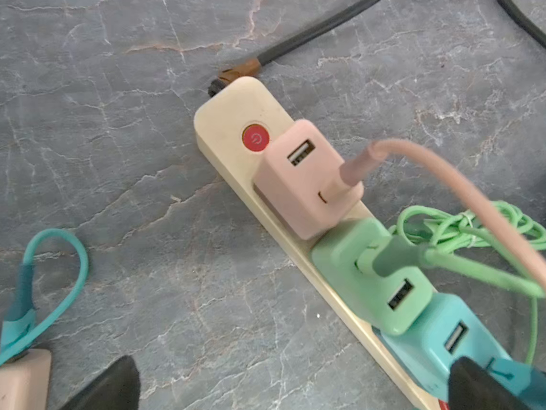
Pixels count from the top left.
If a bug swapped left and right in a detector, which object would it wrongly call the right one, the pink USB charger block seen at (x=300, y=161) or the pale green charger block seen at (x=389, y=300)?
=> the pink USB charger block
If the pink USB charger block seen at (x=300, y=161) were moved slightly leftward in the frame, would it get farther from the pale green charger block seen at (x=389, y=300) in the image?
=> yes
